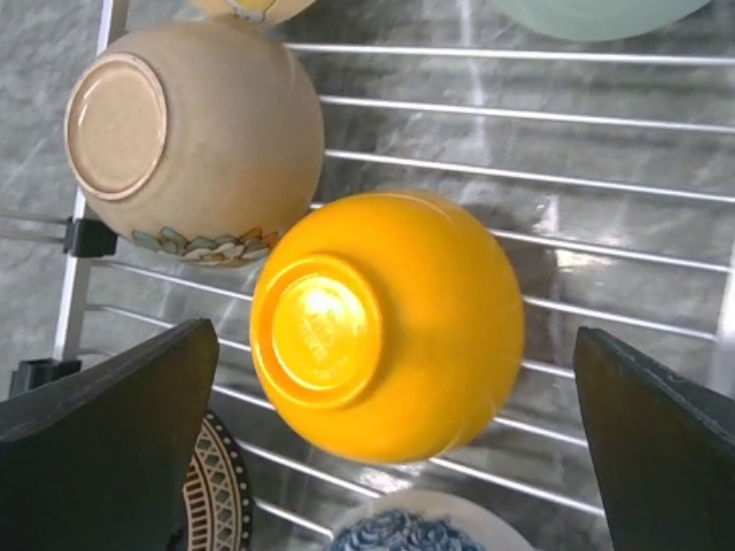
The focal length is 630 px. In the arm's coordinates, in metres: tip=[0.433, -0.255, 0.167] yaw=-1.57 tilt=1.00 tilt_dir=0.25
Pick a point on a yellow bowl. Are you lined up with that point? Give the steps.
Yellow bowl: at (386, 327)
Going straight down, the gripper lands at: (472, 330)
Offset right in the image ≈ -0.020 m
Offset up in the image ≈ 0.000 m
Image right, in the arm's axes = (cos(yaw), sin(yaw)) = (cos(-1.57), sin(-1.57)) = (0.001, -1.000)
Image up, in the arm's axes = (-sin(yaw), cos(yaw)) = (1.000, 0.001)
Move = offset right × image right + offset up × image up = -0.020 × (0.001, -1.000) + 0.000 × (1.000, 0.001) = (0.000, 0.020) m
Goal = tip + move = (0.433, -0.255) + (0.000, 0.020) = (0.433, -0.235) m
Length of the move = √(0.000² + 0.020²) = 0.02000 m
Lined up (within 0.02 m)? 0.02000 ≥ 0.02, so no
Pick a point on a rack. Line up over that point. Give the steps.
Rack: at (526, 469)
Going straight down, the gripper lands at: (472, 330)
Offset right in the image ≈ 0.001 m
Offset up in the image ≈ -0.066 m
Image right, in the arm's axes = (cos(yaw), sin(yaw)) = (cos(-1.57), sin(-1.57)) = (0.001, -1.000)
Image up, in the arm's axes = (-sin(yaw), cos(yaw)) = (1.000, 0.001)
Move = offset right × image right + offset up × image up = 0.001 × (0.001, -1.000) + (-0.066) × (1.000, 0.001) = (-0.066, -0.001) m
Goal = tip + move = (0.433, -0.255) + (-0.066, -0.001) = (0.367, -0.256) m
Length of the move = √((-0.066)² + (-0.001)²) = 0.066 m
Lined up before the move (within 0.02 m)? 0.066 ≥ 0.02, so no
